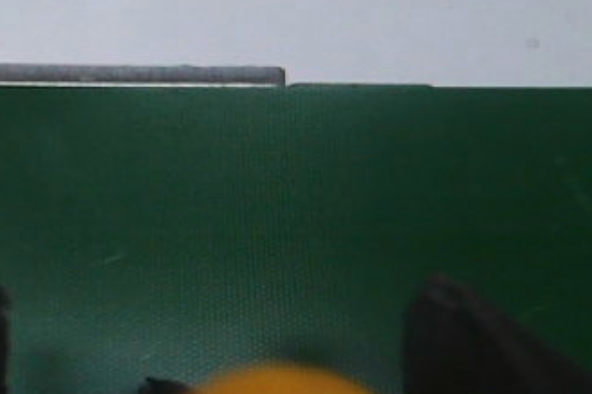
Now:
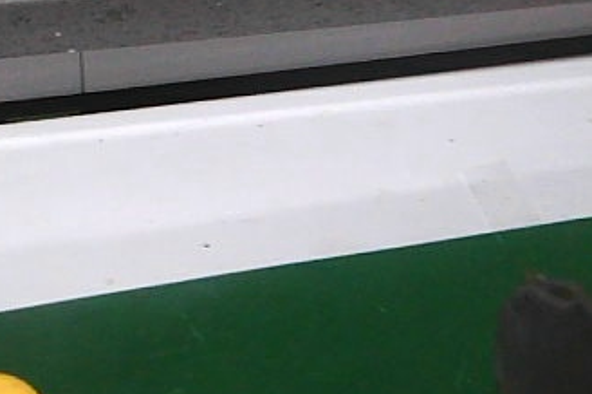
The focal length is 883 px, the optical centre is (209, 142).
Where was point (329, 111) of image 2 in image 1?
out of view
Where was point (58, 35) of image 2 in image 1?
out of view
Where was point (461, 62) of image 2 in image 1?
out of view
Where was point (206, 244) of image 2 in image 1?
out of view
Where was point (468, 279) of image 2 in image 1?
out of view
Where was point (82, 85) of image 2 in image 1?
out of view
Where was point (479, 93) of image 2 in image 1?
out of view
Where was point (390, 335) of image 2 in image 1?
out of view
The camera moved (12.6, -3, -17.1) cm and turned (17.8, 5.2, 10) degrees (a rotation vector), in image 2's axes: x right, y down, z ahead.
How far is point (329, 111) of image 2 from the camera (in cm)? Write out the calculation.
Match in image 1: out of view, so can't triangulate
Estimated depth: about 53.8 cm
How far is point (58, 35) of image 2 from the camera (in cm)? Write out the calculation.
Match in image 1: out of view, so can't triangulate
Estimated depth: about 46.5 cm
